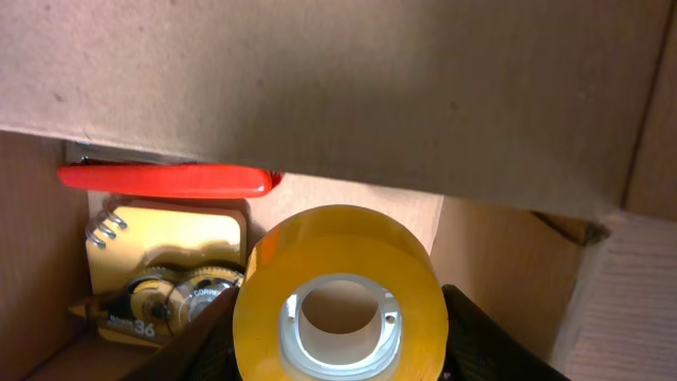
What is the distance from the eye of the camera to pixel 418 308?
0.250 feet

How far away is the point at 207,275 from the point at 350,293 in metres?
0.098

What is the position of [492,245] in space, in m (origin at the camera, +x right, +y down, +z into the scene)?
(0.045, 0.016, 0.099)

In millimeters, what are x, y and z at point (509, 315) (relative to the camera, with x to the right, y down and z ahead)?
(44, 32, 86)

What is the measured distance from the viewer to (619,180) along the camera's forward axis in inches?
2.12

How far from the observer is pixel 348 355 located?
85mm

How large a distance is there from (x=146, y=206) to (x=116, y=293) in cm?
4.7

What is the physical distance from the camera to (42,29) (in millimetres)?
61

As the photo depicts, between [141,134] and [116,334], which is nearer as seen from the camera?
[141,134]

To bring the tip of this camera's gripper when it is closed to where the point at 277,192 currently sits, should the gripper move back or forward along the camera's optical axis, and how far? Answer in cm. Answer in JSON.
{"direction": "forward", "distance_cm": 6.9}

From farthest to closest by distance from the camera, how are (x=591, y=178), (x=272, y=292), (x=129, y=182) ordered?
(x=129, y=182) → (x=272, y=292) → (x=591, y=178)

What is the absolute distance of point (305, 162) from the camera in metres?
0.060

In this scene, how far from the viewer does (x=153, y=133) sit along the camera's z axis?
0.202 ft

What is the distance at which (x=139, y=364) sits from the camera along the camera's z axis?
0.190ft

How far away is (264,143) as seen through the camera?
6.0 cm

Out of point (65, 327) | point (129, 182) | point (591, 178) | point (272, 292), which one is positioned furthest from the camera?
point (65, 327)

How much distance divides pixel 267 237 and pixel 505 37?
0.065 metres

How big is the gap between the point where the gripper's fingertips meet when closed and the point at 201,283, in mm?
90

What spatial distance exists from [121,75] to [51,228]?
0.142m

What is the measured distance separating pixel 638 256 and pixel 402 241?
5.75 inches

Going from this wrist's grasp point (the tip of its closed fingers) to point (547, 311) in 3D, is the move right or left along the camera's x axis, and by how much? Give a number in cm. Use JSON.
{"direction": "right", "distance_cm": 4.5}

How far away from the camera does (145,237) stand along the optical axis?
163 mm

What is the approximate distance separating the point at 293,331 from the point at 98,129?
0.059m

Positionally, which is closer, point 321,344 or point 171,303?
point 321,344

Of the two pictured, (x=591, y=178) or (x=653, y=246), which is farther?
(x=653, y=246)

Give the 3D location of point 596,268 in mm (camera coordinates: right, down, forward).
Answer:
(47, 14, 62)

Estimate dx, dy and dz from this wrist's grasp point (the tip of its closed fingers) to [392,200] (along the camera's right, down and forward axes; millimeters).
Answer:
(27, -29, 65)
